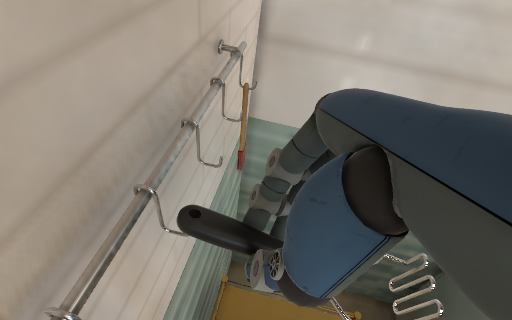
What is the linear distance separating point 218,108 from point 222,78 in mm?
184

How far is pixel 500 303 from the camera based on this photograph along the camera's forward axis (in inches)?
2.73

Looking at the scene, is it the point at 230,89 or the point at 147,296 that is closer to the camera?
the point at 147,296

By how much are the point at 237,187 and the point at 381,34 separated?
2.583 ft

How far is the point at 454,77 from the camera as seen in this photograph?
2.553 ft

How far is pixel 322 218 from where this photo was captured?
0.120 m

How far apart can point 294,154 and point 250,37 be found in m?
0.592

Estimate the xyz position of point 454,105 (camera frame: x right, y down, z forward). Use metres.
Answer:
(0.601, -0.165, 0.832)

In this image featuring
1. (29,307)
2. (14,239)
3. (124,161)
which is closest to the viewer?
(14,239)

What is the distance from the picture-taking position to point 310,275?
0.136m

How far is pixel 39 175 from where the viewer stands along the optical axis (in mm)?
171

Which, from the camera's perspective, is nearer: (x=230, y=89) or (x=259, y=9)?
(x=230, y=89)

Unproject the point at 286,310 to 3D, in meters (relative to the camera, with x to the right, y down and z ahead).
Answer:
(0.098, 0.484, 0.883)

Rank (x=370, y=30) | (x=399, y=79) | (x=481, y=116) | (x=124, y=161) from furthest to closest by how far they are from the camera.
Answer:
1. (x=399, y=79)
2. (x=370, y=30)
3. (x=124, y=161)
4. (x=481, y=116)

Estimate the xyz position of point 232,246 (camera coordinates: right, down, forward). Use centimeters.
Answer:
(-2.1, 7.7, 24.4)

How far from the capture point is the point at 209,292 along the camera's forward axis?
1.125 metres

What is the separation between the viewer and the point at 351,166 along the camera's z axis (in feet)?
0.381

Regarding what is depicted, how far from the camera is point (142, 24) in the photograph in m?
0.239

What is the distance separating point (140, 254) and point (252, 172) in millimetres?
885

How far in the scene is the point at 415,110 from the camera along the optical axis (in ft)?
0.355

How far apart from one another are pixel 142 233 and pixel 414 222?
0.326 metres

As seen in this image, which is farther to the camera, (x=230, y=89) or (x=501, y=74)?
(x=501, y=74)

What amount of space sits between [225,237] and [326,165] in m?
0.144
